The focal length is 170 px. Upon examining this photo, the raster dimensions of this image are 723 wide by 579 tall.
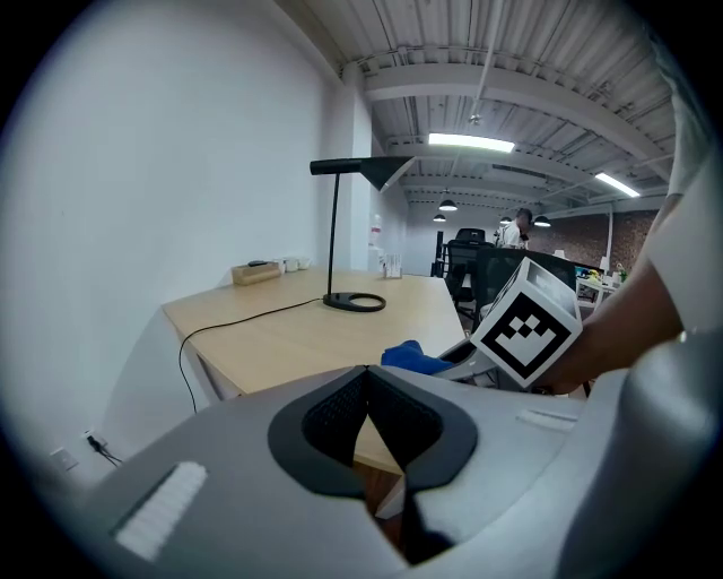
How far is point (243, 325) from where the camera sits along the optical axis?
0.403 m

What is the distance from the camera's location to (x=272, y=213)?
0.966 meters

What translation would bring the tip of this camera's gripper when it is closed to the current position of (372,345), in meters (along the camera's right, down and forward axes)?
(0.015, 0.080, 0.245)

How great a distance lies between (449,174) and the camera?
3877mm

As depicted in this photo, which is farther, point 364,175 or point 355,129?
point 355,129

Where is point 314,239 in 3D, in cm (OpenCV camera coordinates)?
(-40.0, -38.1, 140.1)

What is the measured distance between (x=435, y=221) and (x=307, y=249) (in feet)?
14.552

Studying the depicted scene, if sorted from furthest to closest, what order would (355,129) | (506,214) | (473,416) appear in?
(506,214)
(355,129)
(473,416)

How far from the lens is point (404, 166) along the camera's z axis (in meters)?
0.432

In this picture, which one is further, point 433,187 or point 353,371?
point 433,187

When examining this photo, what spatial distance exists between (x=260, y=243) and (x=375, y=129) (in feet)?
8.603

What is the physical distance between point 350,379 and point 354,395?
11 mm

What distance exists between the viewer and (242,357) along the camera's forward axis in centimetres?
28.1

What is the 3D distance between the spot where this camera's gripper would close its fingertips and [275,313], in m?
0.464

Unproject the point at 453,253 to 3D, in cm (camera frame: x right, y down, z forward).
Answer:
(100.8, -32.8, 172.0)

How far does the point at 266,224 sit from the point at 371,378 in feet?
3.624

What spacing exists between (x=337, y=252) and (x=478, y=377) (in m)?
1.496

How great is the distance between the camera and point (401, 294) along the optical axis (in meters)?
0.698

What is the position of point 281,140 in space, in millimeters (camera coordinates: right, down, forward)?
(-528, -950, 870)

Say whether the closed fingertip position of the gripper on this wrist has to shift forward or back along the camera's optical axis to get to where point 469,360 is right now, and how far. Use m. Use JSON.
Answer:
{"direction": "forward", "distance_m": 0.043}

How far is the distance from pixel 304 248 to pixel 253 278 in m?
0.591

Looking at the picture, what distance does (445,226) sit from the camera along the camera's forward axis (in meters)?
4.502

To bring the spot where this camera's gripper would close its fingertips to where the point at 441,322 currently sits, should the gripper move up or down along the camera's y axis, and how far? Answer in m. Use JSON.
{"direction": "down", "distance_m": 0.060}

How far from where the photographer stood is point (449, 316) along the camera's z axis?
0.499 m

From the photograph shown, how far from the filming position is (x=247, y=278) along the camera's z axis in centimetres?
75.0

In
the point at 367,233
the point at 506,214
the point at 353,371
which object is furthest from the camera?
the point at 506,214

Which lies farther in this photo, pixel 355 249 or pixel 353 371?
pixel 355 249
